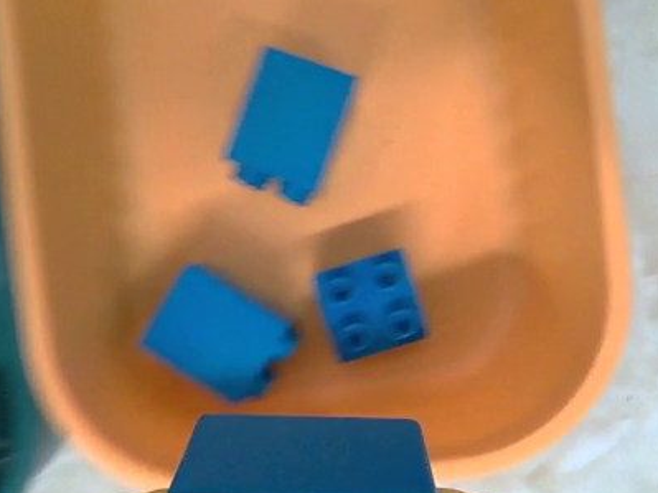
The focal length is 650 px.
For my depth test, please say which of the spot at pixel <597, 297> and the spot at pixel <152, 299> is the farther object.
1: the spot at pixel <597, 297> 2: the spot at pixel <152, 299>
2
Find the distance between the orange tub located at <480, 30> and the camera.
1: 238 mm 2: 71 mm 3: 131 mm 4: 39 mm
1
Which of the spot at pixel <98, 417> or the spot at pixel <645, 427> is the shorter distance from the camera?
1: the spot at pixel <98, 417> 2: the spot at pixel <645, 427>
1
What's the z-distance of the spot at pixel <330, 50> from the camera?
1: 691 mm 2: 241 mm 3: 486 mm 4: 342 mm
2
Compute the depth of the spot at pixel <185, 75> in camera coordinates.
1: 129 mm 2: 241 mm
2
